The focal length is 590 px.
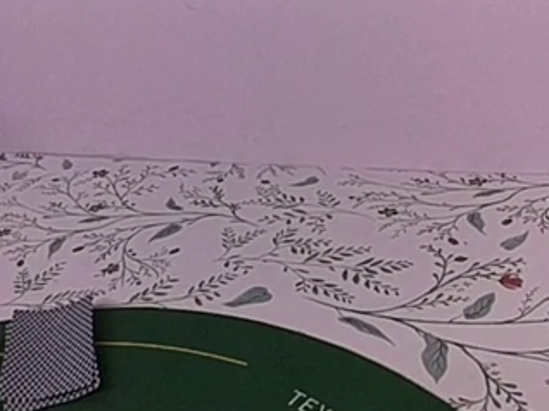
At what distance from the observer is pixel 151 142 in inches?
23.63

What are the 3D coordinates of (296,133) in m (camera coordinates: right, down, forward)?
(0.020, -0.067, 0.546)

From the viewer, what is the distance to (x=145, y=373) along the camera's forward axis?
1.080 ft

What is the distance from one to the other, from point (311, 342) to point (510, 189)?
243mm

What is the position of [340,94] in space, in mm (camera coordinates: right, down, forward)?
(59, -99, 514)

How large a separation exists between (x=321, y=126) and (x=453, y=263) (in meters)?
0.20

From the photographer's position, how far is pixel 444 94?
48.5 cm

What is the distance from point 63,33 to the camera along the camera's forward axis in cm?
57.1

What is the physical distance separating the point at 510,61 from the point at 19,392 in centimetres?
43.8

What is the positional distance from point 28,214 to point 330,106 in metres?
0.30

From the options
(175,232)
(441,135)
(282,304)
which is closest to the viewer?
(282,304)

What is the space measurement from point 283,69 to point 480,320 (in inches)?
11.35

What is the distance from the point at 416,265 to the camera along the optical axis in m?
0.40

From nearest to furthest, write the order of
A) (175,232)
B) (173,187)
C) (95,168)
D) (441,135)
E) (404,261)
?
1. (404,261)
2. (175,232)
3. (441,135)
4. (173,187)
5. (95,168)

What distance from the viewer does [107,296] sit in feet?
1.33

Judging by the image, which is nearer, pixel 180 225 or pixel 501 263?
pixel 501 263

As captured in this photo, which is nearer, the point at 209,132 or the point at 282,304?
the point at 282,304

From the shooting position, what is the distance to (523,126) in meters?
0.48

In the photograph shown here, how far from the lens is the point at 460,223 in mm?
436

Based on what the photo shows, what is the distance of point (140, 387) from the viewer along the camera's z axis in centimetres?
31.9

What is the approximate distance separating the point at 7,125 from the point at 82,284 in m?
0.33

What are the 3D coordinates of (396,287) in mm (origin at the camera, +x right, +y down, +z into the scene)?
(79, 54, 378)

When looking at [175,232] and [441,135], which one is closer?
[175,232]
